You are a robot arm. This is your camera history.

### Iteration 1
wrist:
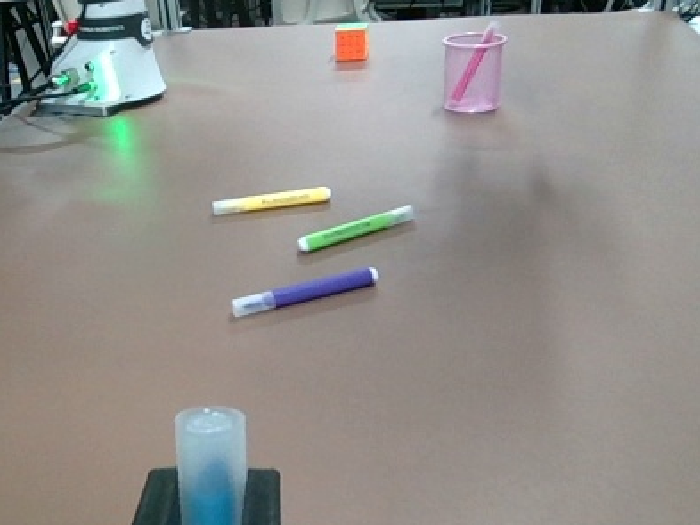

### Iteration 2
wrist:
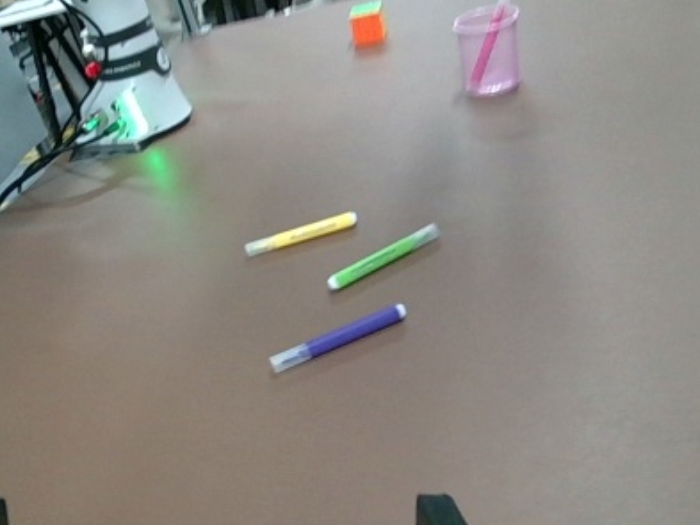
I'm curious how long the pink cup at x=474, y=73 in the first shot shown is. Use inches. 4.6in.
